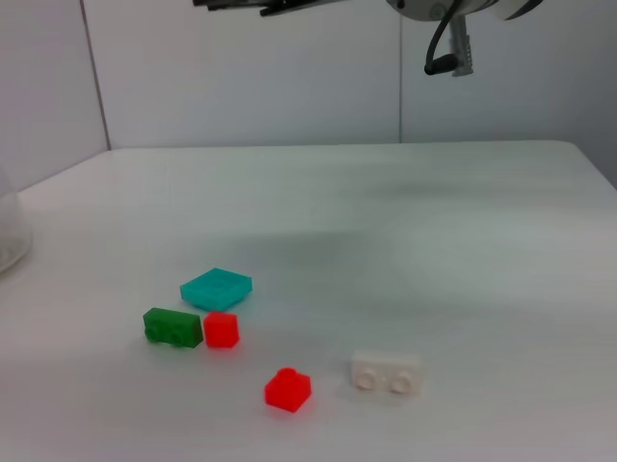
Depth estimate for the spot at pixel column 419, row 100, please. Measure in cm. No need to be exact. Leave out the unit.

73

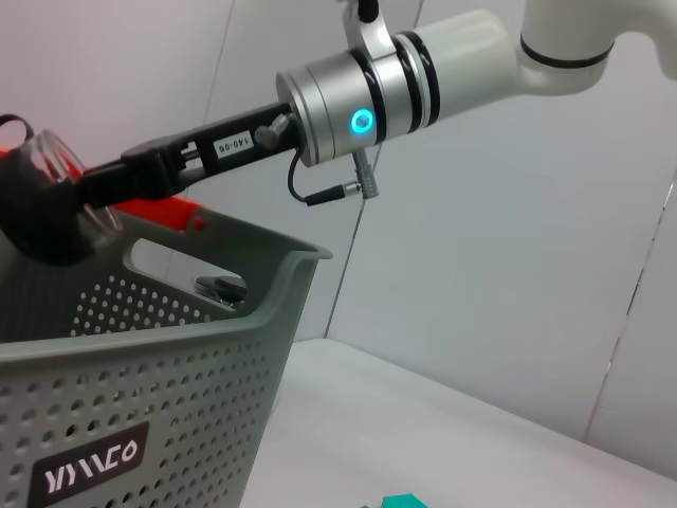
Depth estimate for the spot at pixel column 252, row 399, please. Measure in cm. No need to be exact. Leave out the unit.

37

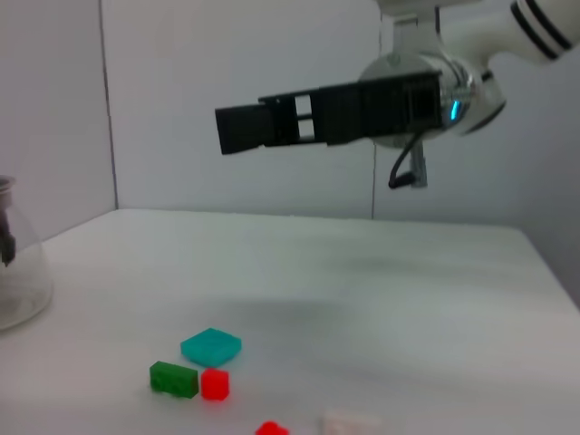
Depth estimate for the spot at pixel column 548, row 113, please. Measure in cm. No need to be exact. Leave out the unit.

73

